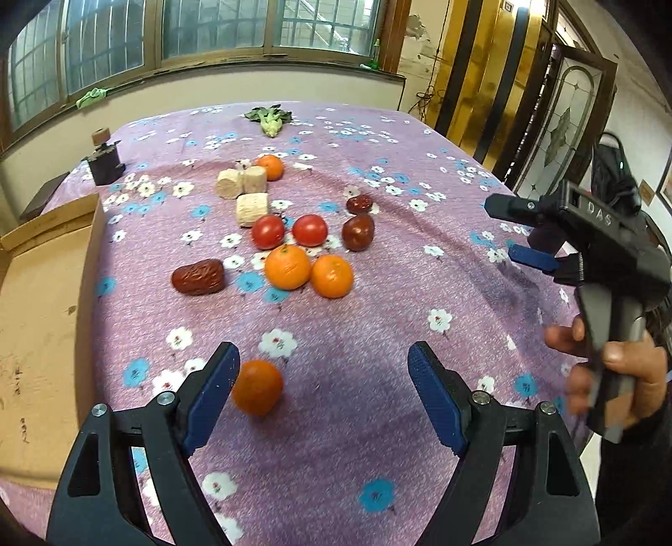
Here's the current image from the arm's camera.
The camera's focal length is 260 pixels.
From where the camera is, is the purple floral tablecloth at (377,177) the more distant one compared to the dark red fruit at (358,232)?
yes
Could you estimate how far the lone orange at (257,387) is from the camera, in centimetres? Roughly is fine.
It's roughly 13 centimetres from the lens.
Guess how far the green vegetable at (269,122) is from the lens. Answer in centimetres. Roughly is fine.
It's roughly 43 centimetres from the lens.
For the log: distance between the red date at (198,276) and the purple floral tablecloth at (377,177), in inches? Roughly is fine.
That's roughly 11 inches.
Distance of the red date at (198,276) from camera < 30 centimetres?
yes
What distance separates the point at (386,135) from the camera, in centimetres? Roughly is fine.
50 centimetres or so.
